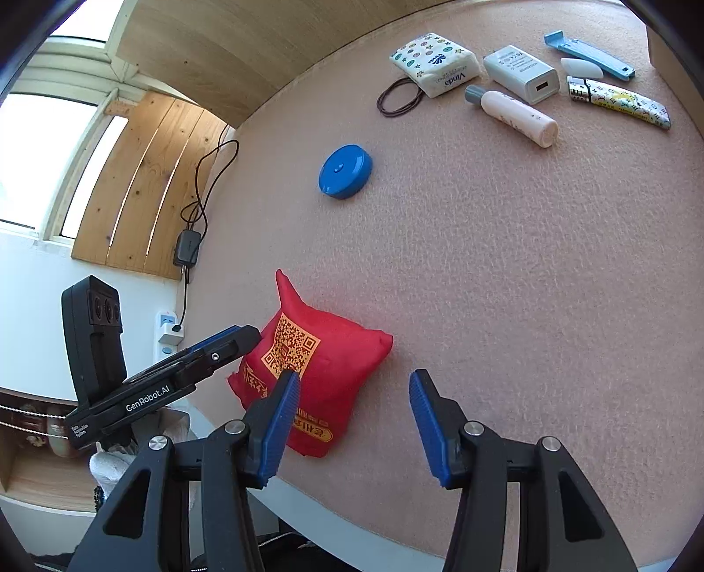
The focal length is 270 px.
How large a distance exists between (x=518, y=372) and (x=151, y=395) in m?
0.203

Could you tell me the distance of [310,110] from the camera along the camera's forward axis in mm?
281

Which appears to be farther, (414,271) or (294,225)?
(294,225)

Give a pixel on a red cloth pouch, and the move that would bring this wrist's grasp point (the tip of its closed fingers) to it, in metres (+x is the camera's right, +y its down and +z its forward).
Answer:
(325,365), offset (-0.017, -0.002, 0.023)

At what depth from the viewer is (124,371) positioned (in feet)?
0.537

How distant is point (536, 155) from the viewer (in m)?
0.116

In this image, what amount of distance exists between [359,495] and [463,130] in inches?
10.54

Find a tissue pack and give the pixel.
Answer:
(434, 61)

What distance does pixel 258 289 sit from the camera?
275 millimetres

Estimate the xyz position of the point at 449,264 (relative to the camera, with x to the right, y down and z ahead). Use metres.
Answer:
(0.055, -0.024, 0.148)

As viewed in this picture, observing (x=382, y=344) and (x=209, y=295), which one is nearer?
(x=382, y=344)

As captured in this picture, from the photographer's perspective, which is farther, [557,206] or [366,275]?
[366,275]

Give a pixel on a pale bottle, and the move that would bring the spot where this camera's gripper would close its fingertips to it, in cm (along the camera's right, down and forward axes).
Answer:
(512, 115), offset (9.3, -15.0, -1.9)

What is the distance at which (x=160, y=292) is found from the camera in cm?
47.1

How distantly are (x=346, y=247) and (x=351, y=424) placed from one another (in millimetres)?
129

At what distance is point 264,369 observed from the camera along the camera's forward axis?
0.177m

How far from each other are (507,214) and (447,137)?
76mm

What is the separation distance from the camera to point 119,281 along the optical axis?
400 millimetres

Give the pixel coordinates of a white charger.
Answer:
(521, 73)

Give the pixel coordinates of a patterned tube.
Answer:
(621, 101)

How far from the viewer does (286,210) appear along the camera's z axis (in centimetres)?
26.5

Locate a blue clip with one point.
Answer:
[590, 55]

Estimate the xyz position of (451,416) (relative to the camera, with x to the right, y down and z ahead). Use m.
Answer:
(0.035, 0.040, 0.087)
